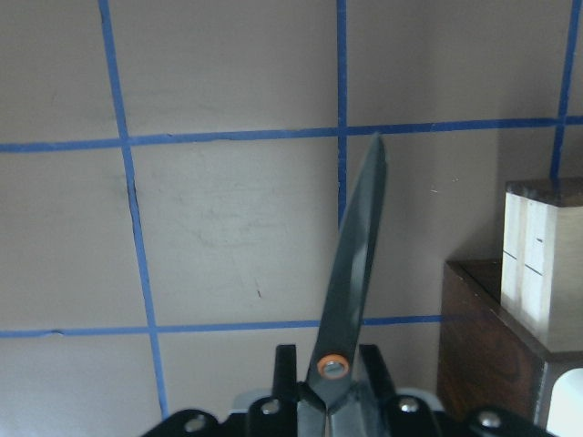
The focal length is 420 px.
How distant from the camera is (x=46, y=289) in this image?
1.708 ft

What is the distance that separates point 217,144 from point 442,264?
11.96 inches

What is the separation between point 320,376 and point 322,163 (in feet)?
1.151

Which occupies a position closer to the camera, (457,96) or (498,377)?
(498,377)

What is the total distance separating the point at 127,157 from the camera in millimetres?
475

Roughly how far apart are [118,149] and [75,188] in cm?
7.1

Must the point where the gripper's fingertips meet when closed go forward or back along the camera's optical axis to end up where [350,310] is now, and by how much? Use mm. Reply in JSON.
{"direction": "back", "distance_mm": 22}

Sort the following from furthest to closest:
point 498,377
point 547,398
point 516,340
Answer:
point 498,377
point 516,340
point 547,398

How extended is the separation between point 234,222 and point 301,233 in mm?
80

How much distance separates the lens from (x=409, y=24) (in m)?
0.438

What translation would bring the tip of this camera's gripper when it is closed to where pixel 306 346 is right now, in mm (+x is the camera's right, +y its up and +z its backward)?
(2, -108, -385)

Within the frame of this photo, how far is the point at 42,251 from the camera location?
506mm

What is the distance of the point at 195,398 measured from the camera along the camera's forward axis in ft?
1.861

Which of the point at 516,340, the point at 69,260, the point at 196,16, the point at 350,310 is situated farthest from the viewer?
the point at 69,260

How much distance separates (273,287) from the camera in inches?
20.52

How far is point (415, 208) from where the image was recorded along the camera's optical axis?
1.619 ft

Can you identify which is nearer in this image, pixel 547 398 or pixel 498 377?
pixel 547 398

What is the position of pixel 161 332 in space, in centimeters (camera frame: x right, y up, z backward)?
(-17.1, -14.7, -53.9)

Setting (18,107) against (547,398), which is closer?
(547,398)

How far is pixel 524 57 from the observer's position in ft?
1.467

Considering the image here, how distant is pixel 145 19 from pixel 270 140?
0.178 metres

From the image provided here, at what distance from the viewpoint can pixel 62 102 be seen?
0.458 meters

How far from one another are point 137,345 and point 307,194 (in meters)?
0.296

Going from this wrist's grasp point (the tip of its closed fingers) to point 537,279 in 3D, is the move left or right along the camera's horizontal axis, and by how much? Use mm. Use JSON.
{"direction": "right", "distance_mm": 186}

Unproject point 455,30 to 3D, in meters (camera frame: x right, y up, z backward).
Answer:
(0.168, 0.196, -0.440)

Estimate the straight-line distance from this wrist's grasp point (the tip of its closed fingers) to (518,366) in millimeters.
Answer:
259

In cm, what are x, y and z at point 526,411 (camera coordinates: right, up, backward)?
(18.4, -15.4, -33.4)
